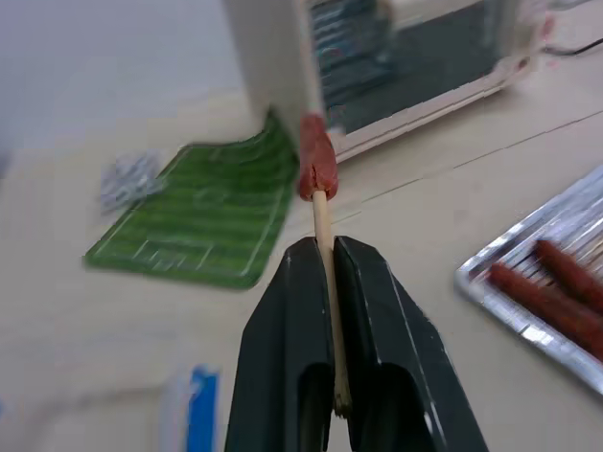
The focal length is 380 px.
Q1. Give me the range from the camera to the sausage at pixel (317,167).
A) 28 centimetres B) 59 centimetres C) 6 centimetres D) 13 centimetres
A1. D)

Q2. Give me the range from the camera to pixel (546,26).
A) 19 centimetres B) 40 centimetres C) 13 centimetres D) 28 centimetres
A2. B)

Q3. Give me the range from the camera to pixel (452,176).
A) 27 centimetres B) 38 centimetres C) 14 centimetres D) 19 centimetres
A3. B)

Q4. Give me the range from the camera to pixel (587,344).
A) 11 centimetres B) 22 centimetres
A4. B)

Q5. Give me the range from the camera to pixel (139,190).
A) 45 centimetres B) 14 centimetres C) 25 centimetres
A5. A)

